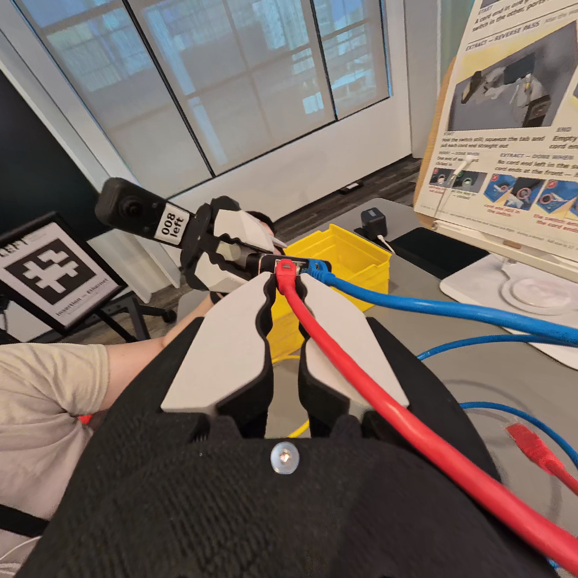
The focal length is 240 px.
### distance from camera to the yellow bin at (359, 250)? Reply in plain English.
Somewhere near 0.50 m.

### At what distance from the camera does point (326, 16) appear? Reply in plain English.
Its depth is about 2.34 m.

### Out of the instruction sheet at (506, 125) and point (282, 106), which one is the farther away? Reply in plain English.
The more distant is point (282, 106).

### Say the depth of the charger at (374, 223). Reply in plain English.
0.62 m or so.

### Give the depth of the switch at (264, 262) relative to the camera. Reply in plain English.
0.17 m.

